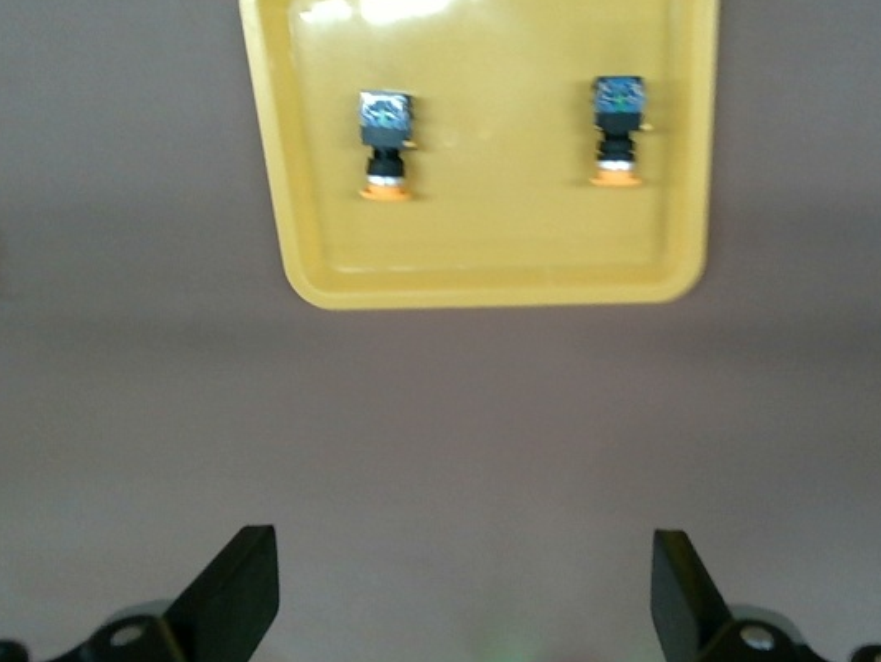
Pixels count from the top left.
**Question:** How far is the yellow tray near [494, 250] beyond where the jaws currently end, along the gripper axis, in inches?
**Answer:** 14.9 inches more.

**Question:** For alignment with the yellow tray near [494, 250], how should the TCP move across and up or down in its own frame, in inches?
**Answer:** It's 0.1 inches to the left and 2.6 inches up.

